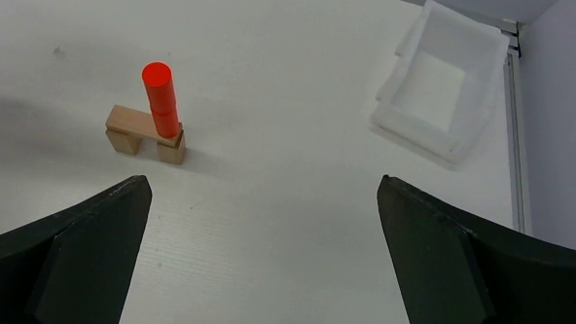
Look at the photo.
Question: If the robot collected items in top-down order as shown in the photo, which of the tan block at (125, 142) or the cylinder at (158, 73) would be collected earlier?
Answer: the cylinder

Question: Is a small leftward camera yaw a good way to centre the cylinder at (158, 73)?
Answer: yes

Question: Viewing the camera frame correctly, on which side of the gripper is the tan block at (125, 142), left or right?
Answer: left

